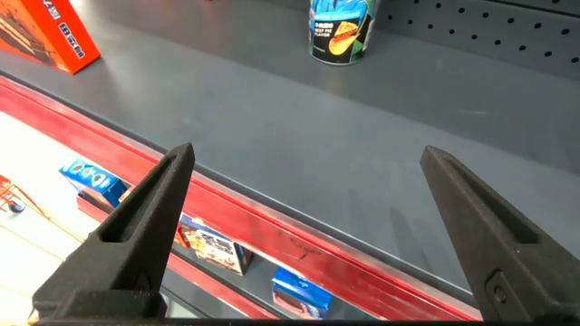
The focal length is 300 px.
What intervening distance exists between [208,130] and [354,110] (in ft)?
0.372

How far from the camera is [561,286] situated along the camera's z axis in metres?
0.064

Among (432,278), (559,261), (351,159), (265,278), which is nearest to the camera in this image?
(559,261)

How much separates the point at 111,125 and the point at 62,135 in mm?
76

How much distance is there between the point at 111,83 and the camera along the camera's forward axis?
253 millimetres

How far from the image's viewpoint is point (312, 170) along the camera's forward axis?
0.647 feet

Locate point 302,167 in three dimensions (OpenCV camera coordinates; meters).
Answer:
(0.009, 0.003, 0.199)

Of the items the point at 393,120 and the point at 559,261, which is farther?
the point at 393,120

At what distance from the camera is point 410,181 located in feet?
0.630

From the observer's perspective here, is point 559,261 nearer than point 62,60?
Yes

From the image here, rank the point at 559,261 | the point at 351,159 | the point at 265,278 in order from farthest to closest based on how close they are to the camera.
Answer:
the point at 265,278 > the point at 351,159 > the point at 559,261

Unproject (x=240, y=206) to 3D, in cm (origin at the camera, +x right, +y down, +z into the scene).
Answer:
(-3.1, 2.9, 19.0)

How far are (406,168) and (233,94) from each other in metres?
0.146

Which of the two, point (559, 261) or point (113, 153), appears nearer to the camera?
point (559, 261)

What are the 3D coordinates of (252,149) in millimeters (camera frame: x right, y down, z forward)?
(-26, -9, 208)

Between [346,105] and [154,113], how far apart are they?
0.151 m

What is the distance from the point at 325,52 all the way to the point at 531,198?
195 mm

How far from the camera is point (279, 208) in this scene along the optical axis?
18.3cm

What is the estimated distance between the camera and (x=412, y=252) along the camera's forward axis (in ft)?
0.538

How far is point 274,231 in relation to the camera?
0.614ft

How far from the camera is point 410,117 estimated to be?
0.228m

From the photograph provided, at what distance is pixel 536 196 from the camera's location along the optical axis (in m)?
0.187

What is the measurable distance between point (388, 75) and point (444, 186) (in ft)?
0.600
